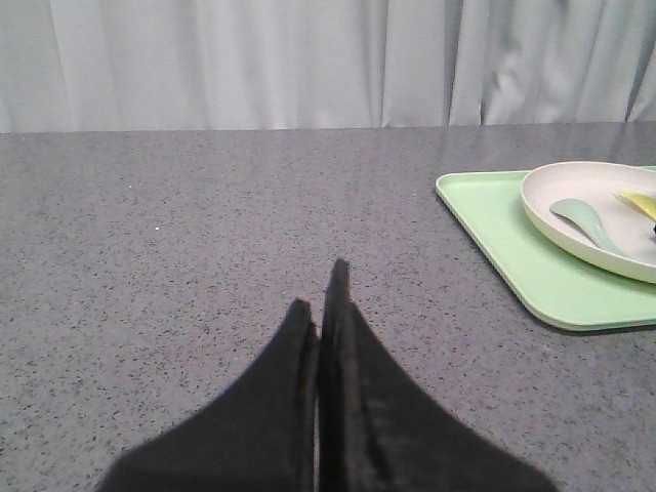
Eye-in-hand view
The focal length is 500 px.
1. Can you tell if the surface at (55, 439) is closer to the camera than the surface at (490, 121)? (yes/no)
yes
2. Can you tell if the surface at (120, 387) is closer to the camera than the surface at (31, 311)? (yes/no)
yes
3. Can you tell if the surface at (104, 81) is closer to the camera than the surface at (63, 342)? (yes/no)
no
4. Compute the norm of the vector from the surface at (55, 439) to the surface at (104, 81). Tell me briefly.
Straight-line distance, the surface at (55, 439) to the surface at (104, 81): 20.8 inches.
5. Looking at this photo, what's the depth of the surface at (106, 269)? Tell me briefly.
Looking through the camera, the surface at (106, 269) is about 17.2 inches away.
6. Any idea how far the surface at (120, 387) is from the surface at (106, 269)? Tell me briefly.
The real-world distance between the surface at (120, 387) and the surface at (106, 269) is approximately 5.6 inches.
